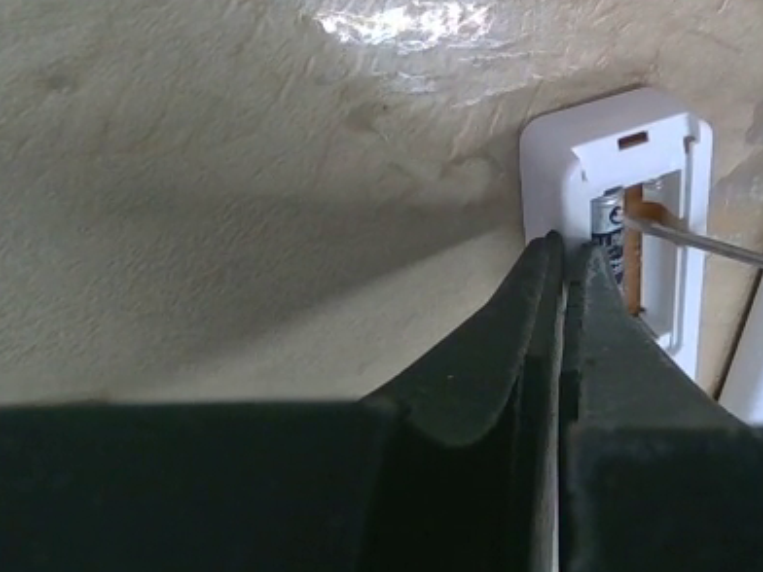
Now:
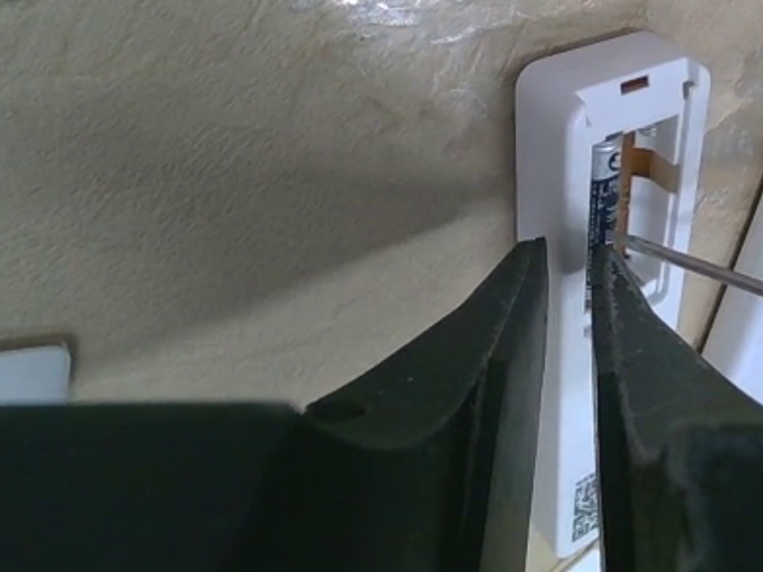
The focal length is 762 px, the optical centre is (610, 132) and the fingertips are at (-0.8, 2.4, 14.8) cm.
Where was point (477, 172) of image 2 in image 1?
[494, 231]
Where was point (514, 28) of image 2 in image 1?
[530, 89]
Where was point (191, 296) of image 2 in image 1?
[221, 360]
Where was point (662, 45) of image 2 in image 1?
[667, 100]
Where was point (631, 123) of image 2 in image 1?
[631, 178]
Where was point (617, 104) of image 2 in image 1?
[615, 159]
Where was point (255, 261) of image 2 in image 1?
[282, 324]
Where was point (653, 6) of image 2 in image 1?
[663, 62]
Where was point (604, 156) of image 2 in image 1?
[604, 210]
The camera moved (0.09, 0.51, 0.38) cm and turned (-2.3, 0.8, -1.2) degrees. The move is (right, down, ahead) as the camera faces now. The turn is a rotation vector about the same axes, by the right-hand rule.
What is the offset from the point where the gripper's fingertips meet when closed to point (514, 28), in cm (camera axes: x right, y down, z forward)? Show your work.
In image 1: (530, 89)
Lens distortion: small
With the camera's turn undone = (530, 89) rotated by (2.3, -0.8, 1.2) degrees = (520, 56)
Disparity in y = 56 - 28 = 28 px
Pixels from centre = 56 - 132 = -76 px
Depth = (focal length × move down - pixels from centre × move ahead) / disparity = (762 × 0.51 - (-76) × 0.38) / 28 = (388.62 - (-28.88)) / 28 = 417.5 / 28 = 14.9 cm
Right of the camera = (x - centre x) × depth / focal length = (514 - 610) × 14.9 / 762 = -1.9 cm
Down from the camera = (y - centre y) × depth / focal length = (28 - 132) × 14.9 / 762 = -2.0 cm
Offset = (right, down, depth) - fingertips = (-1.9, -2.0, 14.9) - (-0.8, 2.4, 14.8) = (-1.1, -4.4, 0.1) cm
Between the fingers? no
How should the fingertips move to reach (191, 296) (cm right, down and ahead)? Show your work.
In image 1: (221, 360)
Lens distortion: small
With the camera's turn undone = (221, 360) rotated by (2.3, -0.8, 1.2) degrees = (207, 320)
Disparity in y = 320 - 296 = 24 px
Pixels from centre = 320 - 132 = 188 px
Depth = (focal length × move down - pixels from centre × move ahead) / disparity = (762 × 0.51 - 188 × 0.38) / 24 = (388.62 - 71.44) / 24 = 317.18 / 24 = 13.2 cm
Right of the camera = (x - centre x) × depth / focal length = (191 - 610) × 13.2 / 762 = -7.3 cm
Down from the camera = (y - centre y) × depth / focal length = (296 - 132) × 13.2 / 762 = 2.8 cm
Offset = (right, down, depth) - fingertips = (-7.3, 2.8, 13.2) - (-0.8, 2.4, 14.8) = (-6.5, 0.4, -1.6) cm
Between the fingers? no
